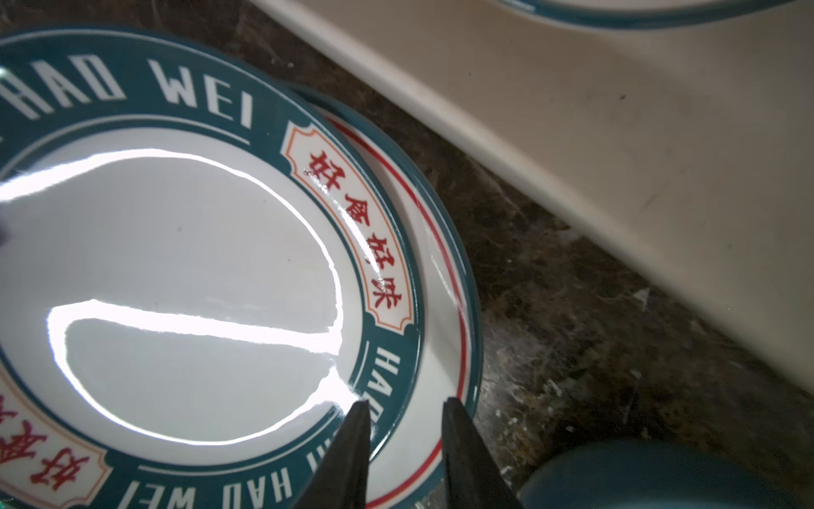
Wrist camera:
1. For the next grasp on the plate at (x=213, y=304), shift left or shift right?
Pretty sure it's left.
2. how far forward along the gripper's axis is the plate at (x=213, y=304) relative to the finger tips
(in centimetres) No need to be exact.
4 centimetres more.
